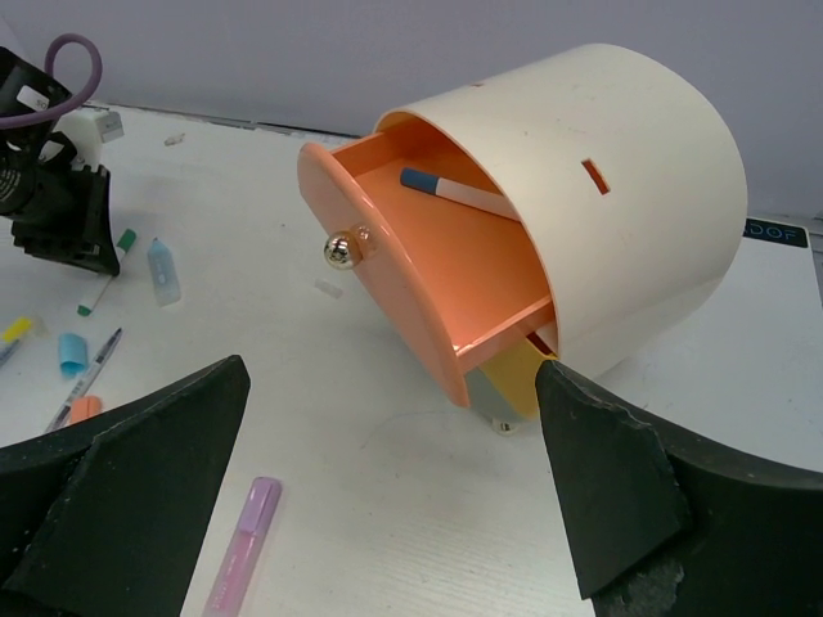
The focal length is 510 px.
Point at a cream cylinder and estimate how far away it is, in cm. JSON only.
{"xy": [615, 163], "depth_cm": 28.2}
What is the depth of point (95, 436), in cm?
8.6
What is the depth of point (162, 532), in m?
0.102
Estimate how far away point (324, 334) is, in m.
0.514
